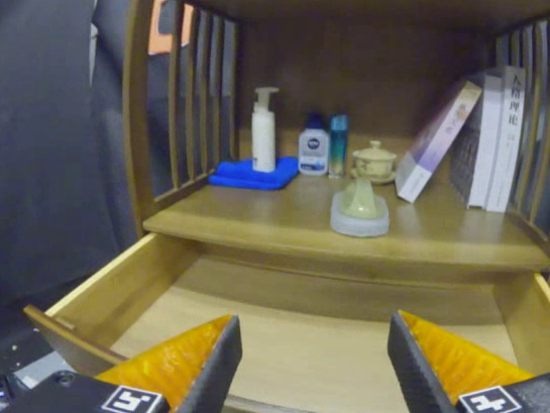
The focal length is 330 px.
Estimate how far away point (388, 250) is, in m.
0.357
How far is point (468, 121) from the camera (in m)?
0.514
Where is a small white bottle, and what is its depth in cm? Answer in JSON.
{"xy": [314, 139], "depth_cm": 63.4}
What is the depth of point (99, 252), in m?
1.076
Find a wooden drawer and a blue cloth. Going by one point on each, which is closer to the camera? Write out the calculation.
Wooden drawer: at (314, 395), depth ≈ 26.6 cm
Blue cloth: at (233, 175), depth ≈ 57.1 cm
Compare the depths: 26.6 < 57.1
Closer to the camera: wooden drawer
